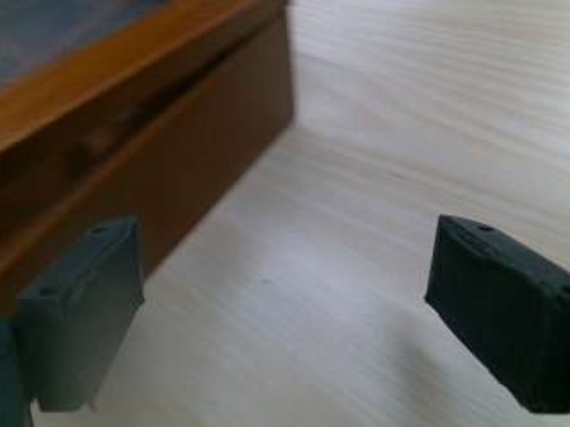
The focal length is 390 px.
Operator: What's the z-distance of point <284, 104> from the camera? Answer in cm. Answer in JSON.
Robot: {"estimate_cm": 16.6}
Operator: Quick one: how much further out is point <150, 134> than point <127, 253>? Answer in cm. Answer in JSON.
Robot: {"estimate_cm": 3.2}
Operator: Which sits further from the lens, point <273, 143> or point <442, 269>? Answer in JSON.
Robot: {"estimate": "point <273, 143>"}
Operator: What is the Euclidean distance between point <127, 253> and point <273, 143>? Answer in cm. Answer in JSON.
Robot: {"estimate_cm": 10.4}
